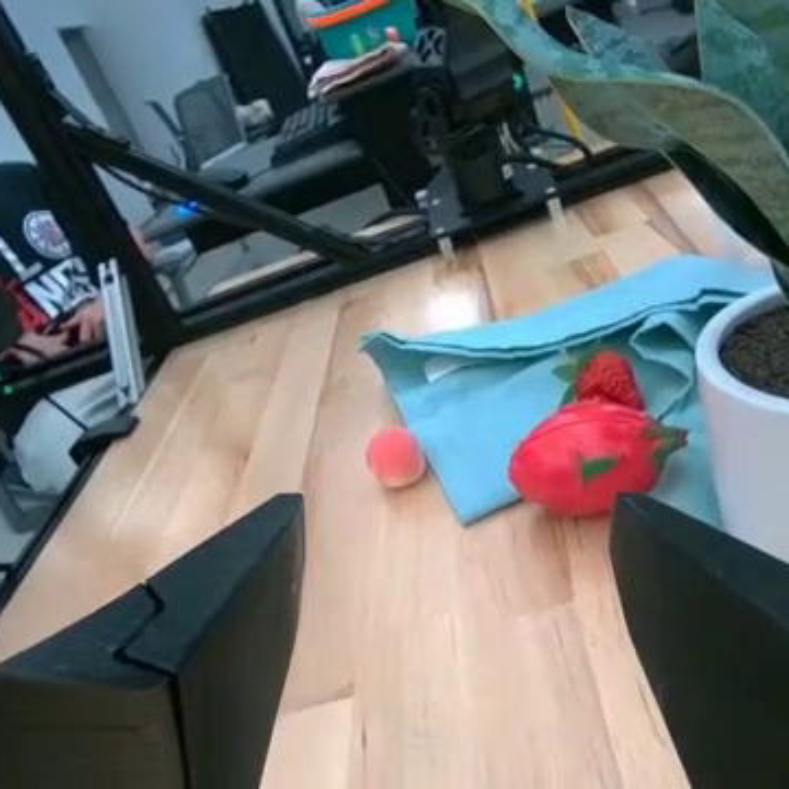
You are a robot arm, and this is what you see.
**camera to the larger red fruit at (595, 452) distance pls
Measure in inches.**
11.5

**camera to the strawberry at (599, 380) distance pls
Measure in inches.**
14.8

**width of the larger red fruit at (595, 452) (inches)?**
2.2

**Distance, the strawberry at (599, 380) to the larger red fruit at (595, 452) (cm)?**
9.2

